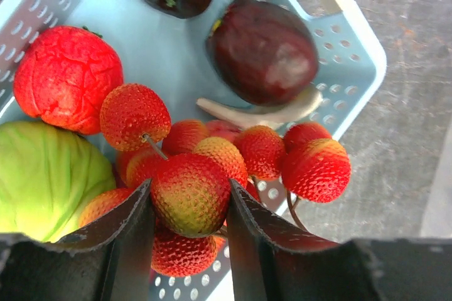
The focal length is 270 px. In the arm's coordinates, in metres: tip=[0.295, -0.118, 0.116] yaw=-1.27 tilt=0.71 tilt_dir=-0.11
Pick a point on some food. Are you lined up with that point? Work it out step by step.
Food: pixel (69, 70)
Going straight down, the gripper lands at: (191, 185)
Error right in the image ~ -0.058 m
Error up in the image ~ 0.062 m
Image right, in the arm's axes = (cos(yaw), sin(yaw)) = (cos(-1.27), sin(-1.27)) = (0.296, -0.955)
Image up, in the arm's axes = (-sin(yaw), cos(yaw)) = (0.955, 0.296)
Move = error right * image right + error up * image up = -0.058 * (0.296, -0.955) + 0.062 * (0.955, 0.296) = (0.042, 0.074) m
New position = tip + move = (0.295, -0.118) + (0.042, 0.074) = (0.337, -0.044) m
Distance to move = sqrt(0.042**2 + 0.074**2) = 0.085 m
Lined up (within 0.02 m)? 0.085 >= 0.02, so no
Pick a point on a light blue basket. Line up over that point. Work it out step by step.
Light blue basket: pixel (156, 41)
Going straight down, the gripper lands at: (191, 185)
Error right in the image ~ 0.004 m
Error up in the image ~ 0.088 m
Image right, in the arm's axes = (cos(yaw), sin(yaw)) = (cos(-1.27), sin(-1.27)) = (0.296, -0.955)
Image up, in the arm's axes = (-sin(yaw), cos(yaw)) = (0.955, 0.296)
Move = error right * image right + error up * image up = 0.004 * (0.296, -0.955) + 0.088 * (0.955, 0.296) = (0.085, 0.022) m
New position = tip + move = (0.295, -0.118) + (0.085, 0.022) = (0.380, -0.096) m
Distance to move = sqrt(0.085**2 + 0.022**2) = 0.088 m
Already lined up (within 0.02 m)? 0.088 >= 0.02, so no
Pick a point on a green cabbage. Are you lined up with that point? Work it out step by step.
Green cabbage: pixel (31, 174)
Going straight down, the gripper lands at: (191, 185)
Error right in the image ~ -0.083 m
Error up in the image ~ 0.007 m
Image right, in the arm's axes = (cos(yaw), sin(yaw)) = (cos(-1.27), sin(-1.27)) = (0.296, -0.955)
Image up, in the arm's axes = (-sin(yaw), cos(yaw)) = (0.955, 0.296)
Move = error right * image right + error up * image up = -0.083 * (0.296, -0.955) + 0.007 * (0.955, 0.296) = (-0.018, 0.081) m
New position = tip + move = (0.295, -0.118) + (-0.018, 0.081) = (0.277, -0.037) m
Distance to move = sqrt((-0.018)**2 + 0.081**2) = 0.083 m
Lined up (within 0.02 m)? 0.083 >= 0.02, so no
